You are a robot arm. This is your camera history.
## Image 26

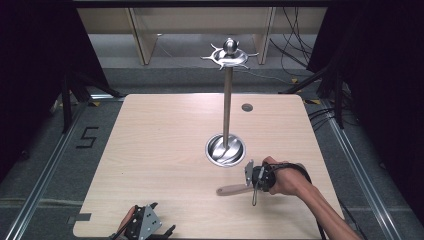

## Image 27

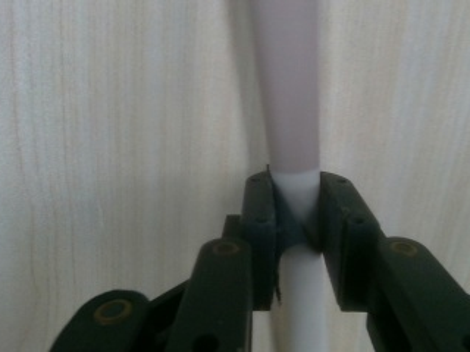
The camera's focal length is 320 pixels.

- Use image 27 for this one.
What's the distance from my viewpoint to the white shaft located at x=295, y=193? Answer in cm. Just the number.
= 9.2
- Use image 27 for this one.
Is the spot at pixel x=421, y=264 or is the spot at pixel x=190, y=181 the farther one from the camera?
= spot at pixel x=190, y=181
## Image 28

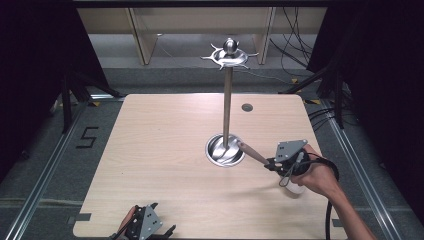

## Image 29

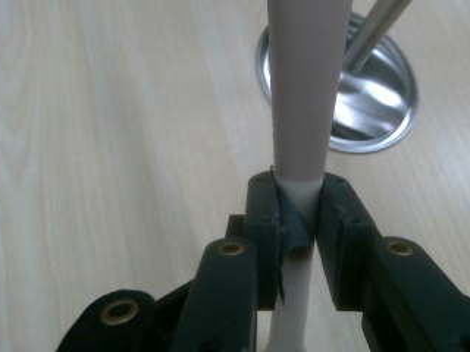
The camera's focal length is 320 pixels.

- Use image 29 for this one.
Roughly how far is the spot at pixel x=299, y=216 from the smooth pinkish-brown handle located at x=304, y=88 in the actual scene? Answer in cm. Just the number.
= 4.0
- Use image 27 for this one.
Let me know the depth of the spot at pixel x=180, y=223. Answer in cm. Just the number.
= 12.0
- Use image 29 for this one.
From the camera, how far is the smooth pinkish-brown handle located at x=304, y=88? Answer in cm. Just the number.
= 6.7
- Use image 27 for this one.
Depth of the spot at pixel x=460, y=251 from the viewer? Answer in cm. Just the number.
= 13.4
